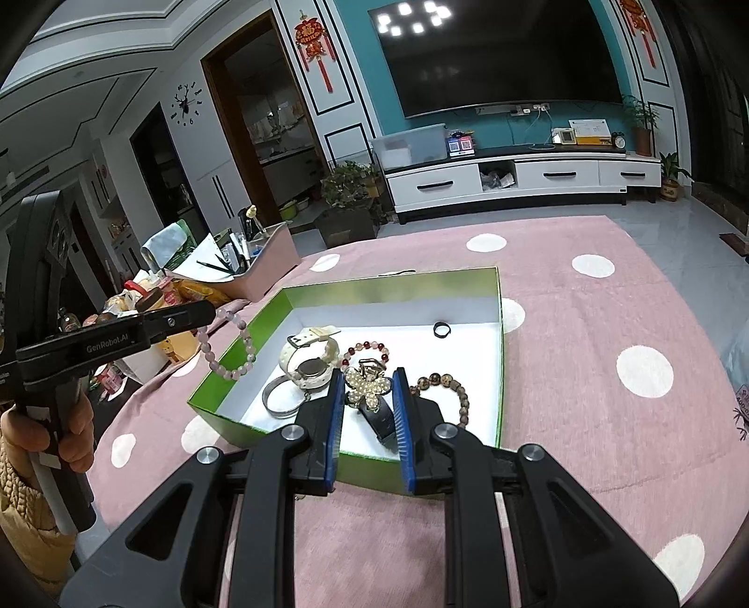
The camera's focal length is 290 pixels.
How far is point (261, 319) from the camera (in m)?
0.34
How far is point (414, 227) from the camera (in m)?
1.84
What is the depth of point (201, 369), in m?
0.41
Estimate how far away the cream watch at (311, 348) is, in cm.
31.3
